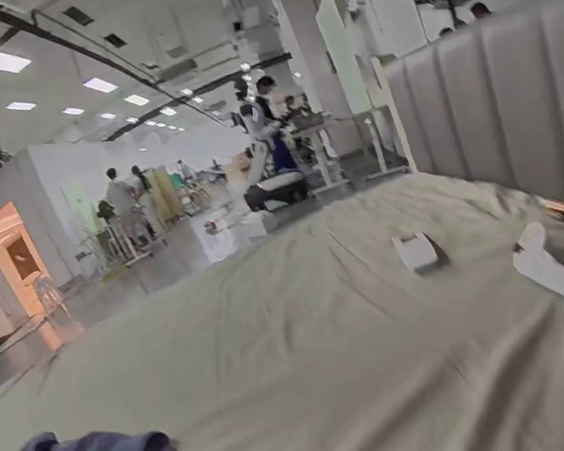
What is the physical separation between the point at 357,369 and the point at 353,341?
5.4 centimetres

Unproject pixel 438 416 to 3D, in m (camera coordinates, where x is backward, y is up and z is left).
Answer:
(-0.252, -0.152, -0.126)

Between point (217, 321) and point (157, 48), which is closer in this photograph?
point (217, 321)

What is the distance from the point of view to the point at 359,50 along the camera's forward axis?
379.2 cm

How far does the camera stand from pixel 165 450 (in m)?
0.35

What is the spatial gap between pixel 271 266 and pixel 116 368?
389 millimetres

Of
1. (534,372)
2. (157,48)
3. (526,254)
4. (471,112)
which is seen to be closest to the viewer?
(534,372)

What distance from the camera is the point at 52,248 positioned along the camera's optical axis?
21.466 ft

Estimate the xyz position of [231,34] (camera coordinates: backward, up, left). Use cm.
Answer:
(-755.9, 416.5, 123.3)

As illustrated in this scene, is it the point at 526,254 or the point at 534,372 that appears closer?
the point at 534,372

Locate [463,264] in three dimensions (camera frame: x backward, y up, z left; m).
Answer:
(-0.470, -0.046, -0.249)

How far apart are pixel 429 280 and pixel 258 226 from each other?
293.0cm

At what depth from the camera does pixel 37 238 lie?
254.57 inches

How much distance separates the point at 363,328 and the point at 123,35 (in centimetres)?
879.8

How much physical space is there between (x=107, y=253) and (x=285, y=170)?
13.443 feet

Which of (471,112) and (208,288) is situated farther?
(208,288)

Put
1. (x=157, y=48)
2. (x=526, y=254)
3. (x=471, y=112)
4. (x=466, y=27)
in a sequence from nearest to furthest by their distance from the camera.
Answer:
(x=526, y=254) → (x=466, y=27) → (x=471, y=112) → (x=157, y=48)

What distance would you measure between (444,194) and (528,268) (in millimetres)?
428

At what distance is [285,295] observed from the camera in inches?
24.46

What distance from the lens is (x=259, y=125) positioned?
404.6cm

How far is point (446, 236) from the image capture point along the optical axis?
573mm

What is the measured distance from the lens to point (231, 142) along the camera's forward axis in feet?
24.52

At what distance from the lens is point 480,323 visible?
13.38 inches
